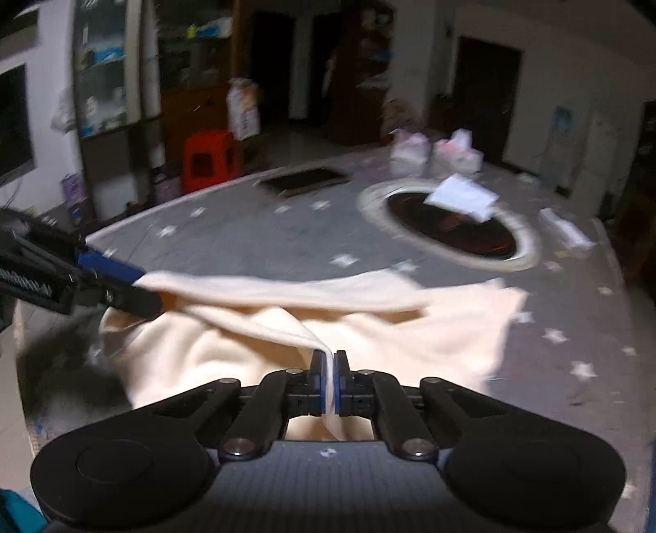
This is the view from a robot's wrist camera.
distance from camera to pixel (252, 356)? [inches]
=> 6.6 in
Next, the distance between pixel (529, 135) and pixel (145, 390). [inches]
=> 199.7 in
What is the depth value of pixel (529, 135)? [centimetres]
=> 342.2 cm
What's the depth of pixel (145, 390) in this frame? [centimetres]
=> 15.4 cm
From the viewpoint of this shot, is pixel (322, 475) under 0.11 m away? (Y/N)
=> Y
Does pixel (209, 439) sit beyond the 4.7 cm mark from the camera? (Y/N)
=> Y
